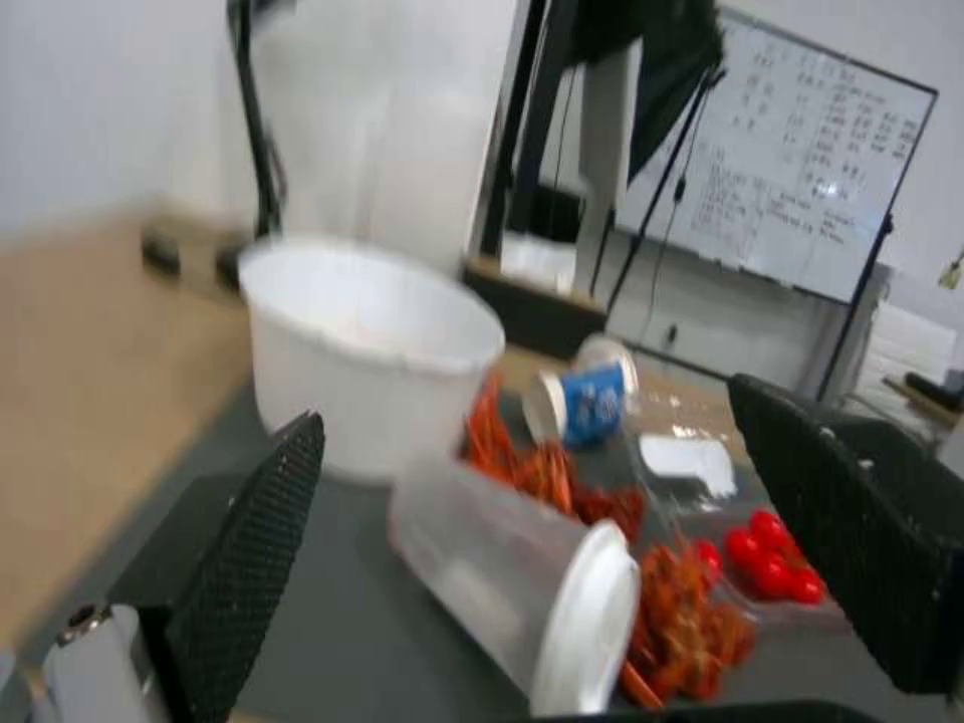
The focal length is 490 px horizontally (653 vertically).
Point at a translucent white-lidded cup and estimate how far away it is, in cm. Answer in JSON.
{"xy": [540, 585], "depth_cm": 24.6}
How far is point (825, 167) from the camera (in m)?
2.542
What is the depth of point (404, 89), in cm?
71.8
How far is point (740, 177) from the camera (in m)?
2.541
